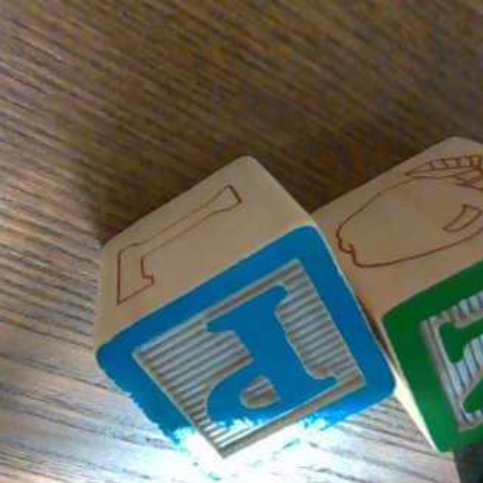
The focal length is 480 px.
Operator: how far should the hand go to the side and up or down to be in front of the blue-faced cube seen at (239, 350)
(Unit: millimetres) No need to be exact.
Robot: 7 millimetres to the right / 37 millimetres up.
Operator: What's the depth to the blue-faced cube seen at (239, 350)? (Unit: millimetres) No need to be exact.
Robot: Approx. 59 millimetres.
